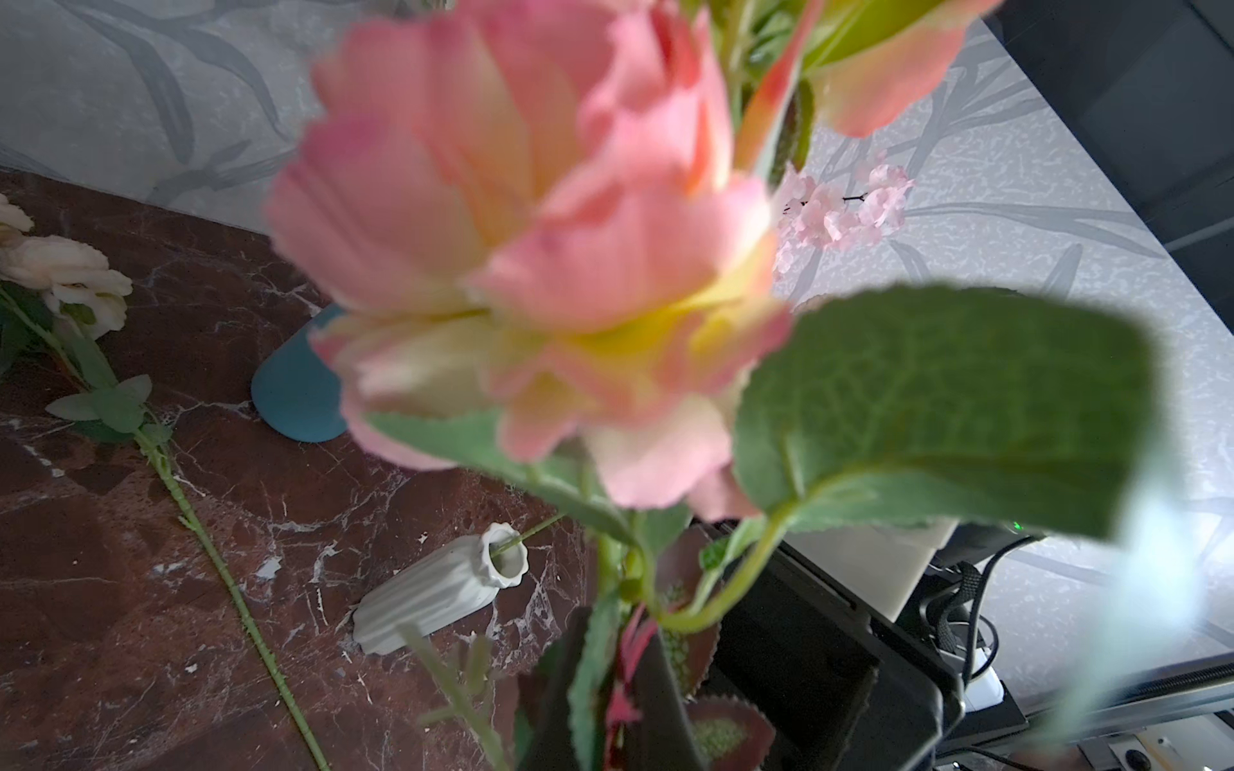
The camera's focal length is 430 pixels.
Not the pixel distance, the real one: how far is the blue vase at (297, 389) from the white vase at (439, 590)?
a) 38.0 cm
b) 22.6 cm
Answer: b) 22.6 cm
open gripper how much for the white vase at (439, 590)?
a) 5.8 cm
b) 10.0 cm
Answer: a) 5.8 cm
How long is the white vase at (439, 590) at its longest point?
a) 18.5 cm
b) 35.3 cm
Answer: a) 18.5 cm
